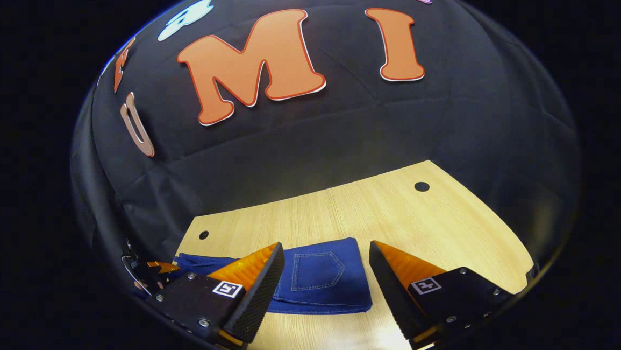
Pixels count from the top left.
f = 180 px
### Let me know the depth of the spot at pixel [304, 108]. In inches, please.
16.4 in

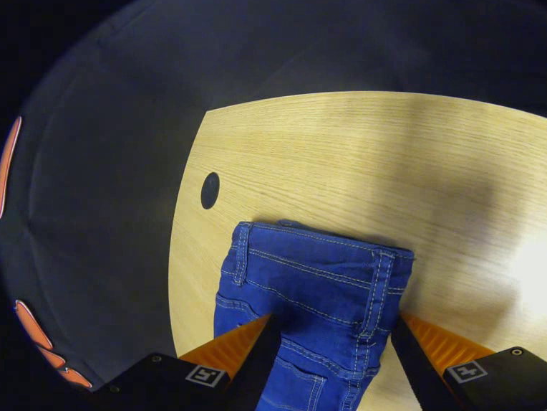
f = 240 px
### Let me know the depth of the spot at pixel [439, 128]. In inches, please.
4.6 in

